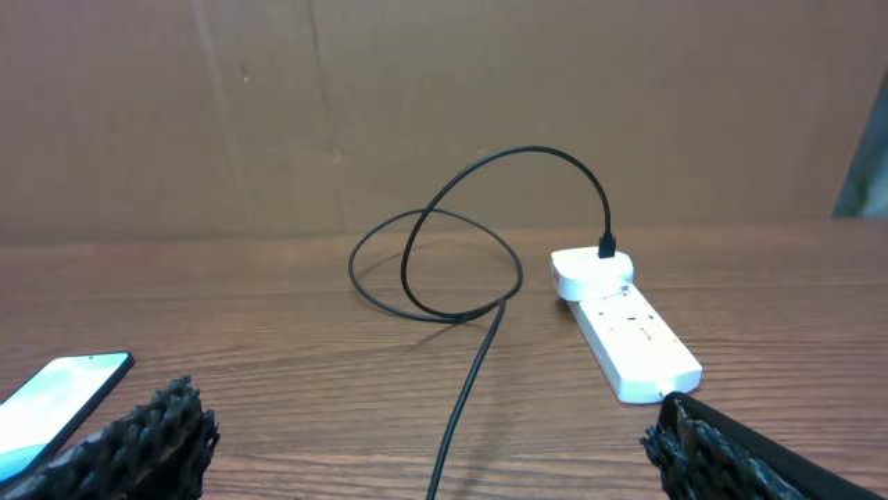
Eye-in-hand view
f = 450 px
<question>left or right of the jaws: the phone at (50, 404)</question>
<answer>left</answer>
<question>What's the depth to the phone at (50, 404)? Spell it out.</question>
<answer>thirty-five centimetres</answer>
